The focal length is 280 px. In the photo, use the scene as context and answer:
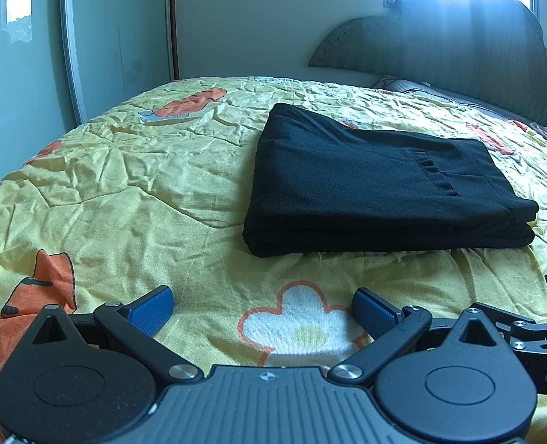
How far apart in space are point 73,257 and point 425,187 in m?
0.267

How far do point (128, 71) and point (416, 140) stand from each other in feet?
3.795

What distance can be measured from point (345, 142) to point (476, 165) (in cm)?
14.6

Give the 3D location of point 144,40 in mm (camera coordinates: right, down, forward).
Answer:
(-587, -844, 992)

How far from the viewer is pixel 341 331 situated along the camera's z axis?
0.426ft

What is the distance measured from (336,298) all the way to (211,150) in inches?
8.22

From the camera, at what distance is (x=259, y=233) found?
0.165 metres

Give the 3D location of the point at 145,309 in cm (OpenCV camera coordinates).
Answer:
(-5.4, 3.7, 10.5)

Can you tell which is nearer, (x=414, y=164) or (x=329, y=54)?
(x=414, y=164)

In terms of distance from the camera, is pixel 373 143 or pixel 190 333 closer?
pixel 190 333

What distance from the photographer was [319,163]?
0.214m

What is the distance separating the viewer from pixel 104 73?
2.608ft

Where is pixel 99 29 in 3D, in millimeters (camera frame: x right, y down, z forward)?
(-624, -704, 684)

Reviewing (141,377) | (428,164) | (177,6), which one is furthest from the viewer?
(177,6)

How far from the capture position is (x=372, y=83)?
1261 millimetres

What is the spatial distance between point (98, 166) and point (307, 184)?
0.225 meters

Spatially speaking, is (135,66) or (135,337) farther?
(135,66)

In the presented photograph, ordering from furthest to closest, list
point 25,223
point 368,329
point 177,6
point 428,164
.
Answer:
point 177,6 > point 428,164 > point 25,223 > point 368,329

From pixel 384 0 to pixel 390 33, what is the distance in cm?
19.2

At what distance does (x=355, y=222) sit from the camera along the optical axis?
16.1 centimetres

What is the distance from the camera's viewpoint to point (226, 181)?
0.776 feet

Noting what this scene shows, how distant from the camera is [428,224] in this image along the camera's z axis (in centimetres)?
16.2

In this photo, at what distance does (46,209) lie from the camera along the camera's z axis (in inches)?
7.73
